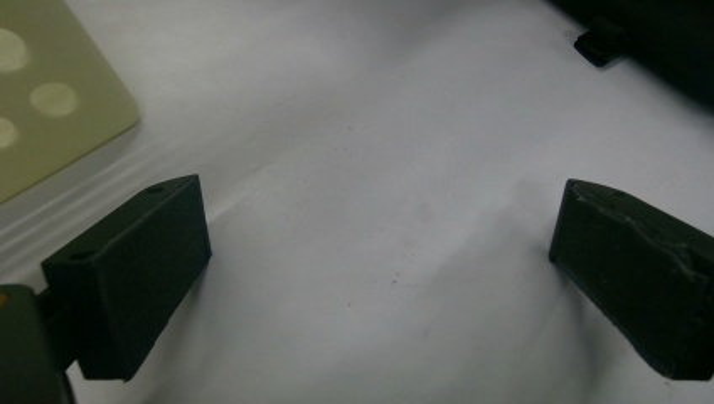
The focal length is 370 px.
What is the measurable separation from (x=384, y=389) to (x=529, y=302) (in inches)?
1.69

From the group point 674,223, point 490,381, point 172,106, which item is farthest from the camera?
point 172,106

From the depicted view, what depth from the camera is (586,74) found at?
12.9 centimetres

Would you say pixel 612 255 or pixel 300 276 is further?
pixel 300 276

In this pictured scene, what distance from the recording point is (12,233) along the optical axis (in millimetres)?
98

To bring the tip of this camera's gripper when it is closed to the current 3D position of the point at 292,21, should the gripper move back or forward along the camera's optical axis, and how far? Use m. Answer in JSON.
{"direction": "forward", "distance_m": 0.023}

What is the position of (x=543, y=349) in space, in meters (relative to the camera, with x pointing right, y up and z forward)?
(0.045, -0.036, 0.089)

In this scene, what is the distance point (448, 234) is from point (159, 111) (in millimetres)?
98

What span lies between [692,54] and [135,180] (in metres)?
0.178

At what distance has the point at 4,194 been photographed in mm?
99

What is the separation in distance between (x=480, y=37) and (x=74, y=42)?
12.5cm

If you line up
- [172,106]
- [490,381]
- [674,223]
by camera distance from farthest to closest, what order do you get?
[172,106] > [490,381] > [674,223]

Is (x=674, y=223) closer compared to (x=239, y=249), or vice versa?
(x=674, y=223)

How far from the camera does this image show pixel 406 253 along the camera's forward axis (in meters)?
0.098

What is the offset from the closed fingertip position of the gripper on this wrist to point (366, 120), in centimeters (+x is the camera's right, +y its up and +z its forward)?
(-0.7, 2.8, 0.5)

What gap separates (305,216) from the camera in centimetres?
10.2

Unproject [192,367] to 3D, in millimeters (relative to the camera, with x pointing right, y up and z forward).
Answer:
(-39, -39, 86)

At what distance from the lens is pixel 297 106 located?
4.66 inches

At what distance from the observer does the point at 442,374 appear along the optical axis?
86 mm

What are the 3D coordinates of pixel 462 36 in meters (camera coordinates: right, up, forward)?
(0.039, 0.061, 0.135)

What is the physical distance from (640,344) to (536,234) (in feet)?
0.133

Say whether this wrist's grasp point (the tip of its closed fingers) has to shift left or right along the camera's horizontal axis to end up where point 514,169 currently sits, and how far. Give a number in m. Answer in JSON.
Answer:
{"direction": "right", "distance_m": 0.038}

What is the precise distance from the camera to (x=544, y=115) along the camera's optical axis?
0.120 m

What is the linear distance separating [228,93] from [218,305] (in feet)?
0.224

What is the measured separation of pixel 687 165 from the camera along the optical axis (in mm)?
113

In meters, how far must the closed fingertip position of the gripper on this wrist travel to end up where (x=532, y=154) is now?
0.048
